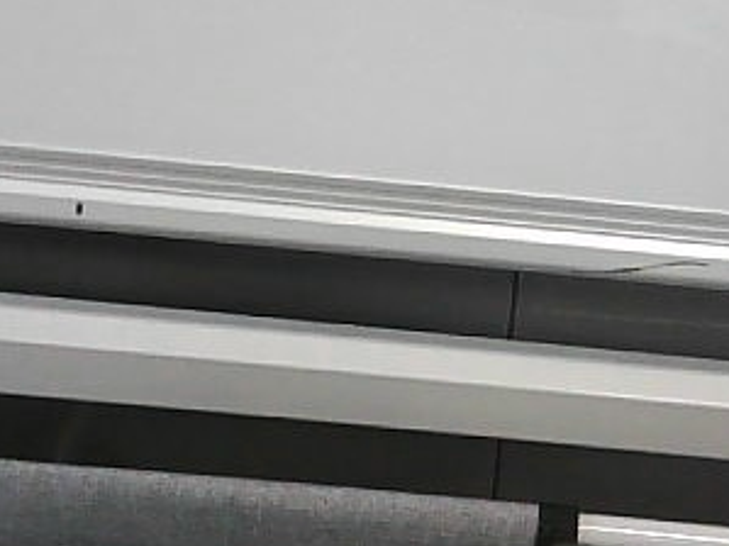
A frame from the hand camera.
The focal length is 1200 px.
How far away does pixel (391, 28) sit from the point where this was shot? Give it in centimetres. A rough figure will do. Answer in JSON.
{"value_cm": 27}
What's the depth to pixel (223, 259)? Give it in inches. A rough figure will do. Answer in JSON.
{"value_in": 12}
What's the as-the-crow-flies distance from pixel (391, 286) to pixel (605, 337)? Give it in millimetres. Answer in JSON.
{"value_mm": 58}
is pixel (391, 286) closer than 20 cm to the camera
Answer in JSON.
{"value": false}
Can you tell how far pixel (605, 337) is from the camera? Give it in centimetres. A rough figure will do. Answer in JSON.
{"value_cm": 31}
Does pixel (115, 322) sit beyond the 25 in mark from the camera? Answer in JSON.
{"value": false}
